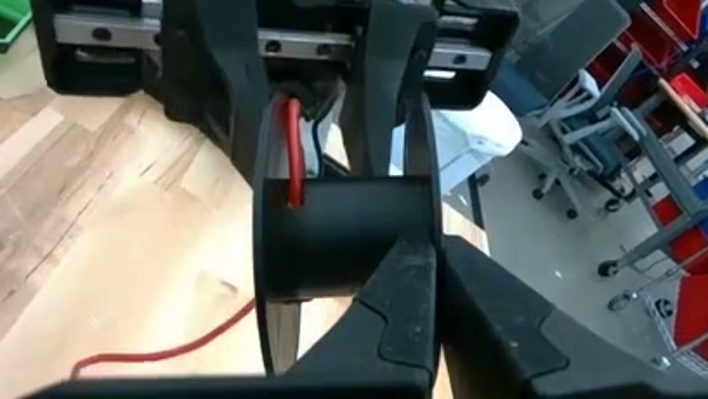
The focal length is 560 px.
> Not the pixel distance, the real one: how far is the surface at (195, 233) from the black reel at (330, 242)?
42.4 cm.
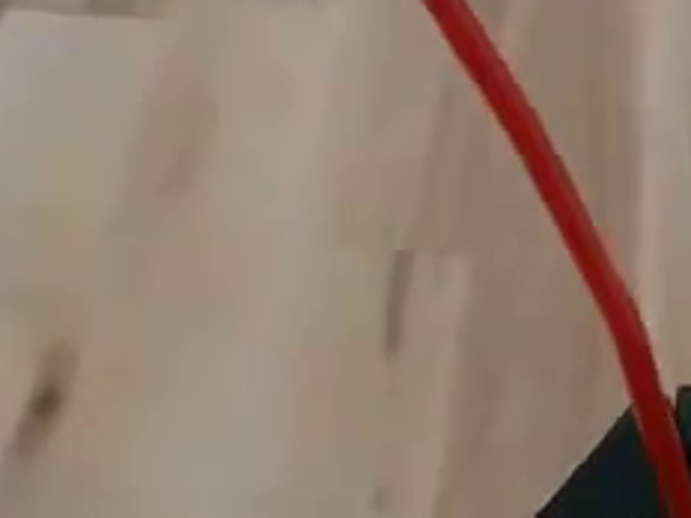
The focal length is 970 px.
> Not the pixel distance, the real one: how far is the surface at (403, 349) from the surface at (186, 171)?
7.4 cm.
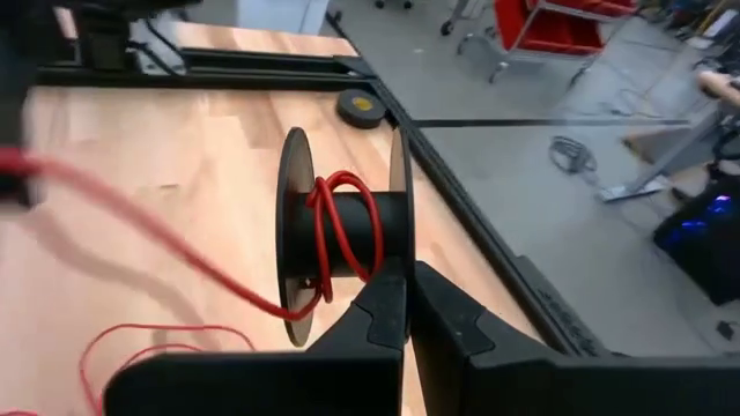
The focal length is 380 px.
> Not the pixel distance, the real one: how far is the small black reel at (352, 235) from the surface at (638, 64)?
581.6 cm.
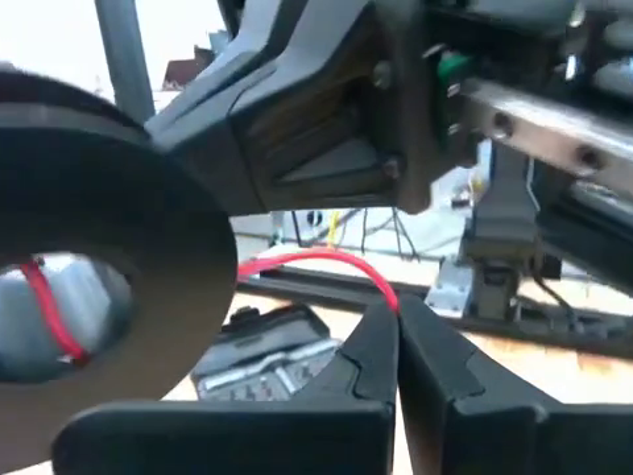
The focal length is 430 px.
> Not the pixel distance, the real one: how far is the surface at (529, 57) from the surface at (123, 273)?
9.4 cm.
